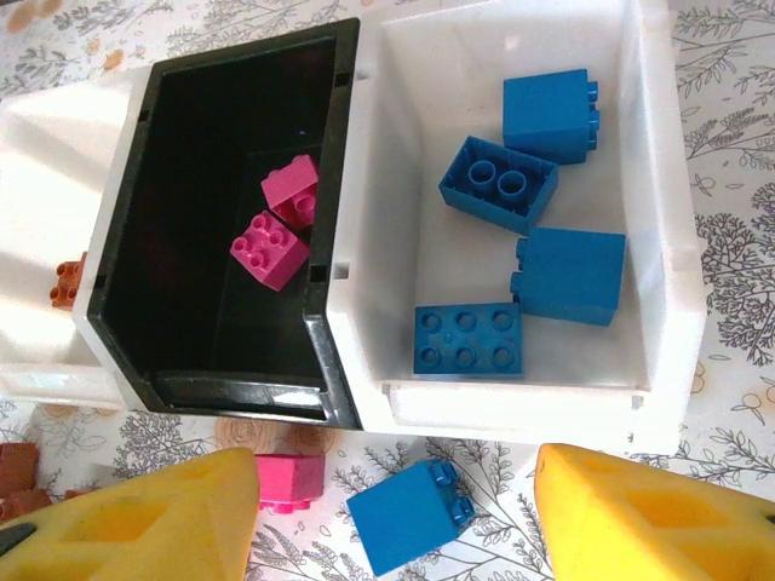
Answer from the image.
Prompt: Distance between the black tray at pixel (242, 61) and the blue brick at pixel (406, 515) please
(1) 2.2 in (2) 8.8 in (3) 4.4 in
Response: (2) 8.8 in

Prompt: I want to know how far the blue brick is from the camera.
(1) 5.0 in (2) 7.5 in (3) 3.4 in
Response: (2) 7.5 in

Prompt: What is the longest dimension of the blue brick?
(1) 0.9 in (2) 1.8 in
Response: (2) 1.8 in

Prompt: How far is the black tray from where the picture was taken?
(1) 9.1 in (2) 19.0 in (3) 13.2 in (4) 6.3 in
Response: (1) 9.1 in

